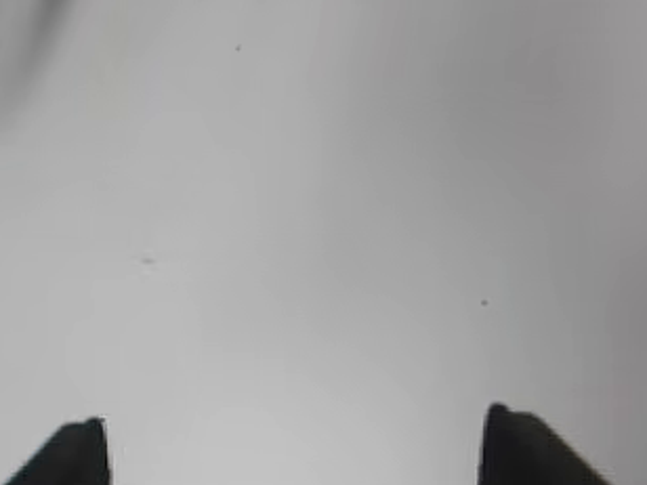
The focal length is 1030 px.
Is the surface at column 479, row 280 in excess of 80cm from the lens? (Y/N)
N
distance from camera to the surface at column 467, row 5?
That's 36.1cm.
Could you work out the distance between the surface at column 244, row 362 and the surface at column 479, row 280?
The distance is about 8.5cm.
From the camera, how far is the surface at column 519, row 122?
Close to 35.6cm.
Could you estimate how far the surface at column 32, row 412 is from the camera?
Approximately 35.0cm.
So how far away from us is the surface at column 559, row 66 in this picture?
Maybe 35.8cm.
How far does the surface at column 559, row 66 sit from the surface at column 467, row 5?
I get 3.8cm.
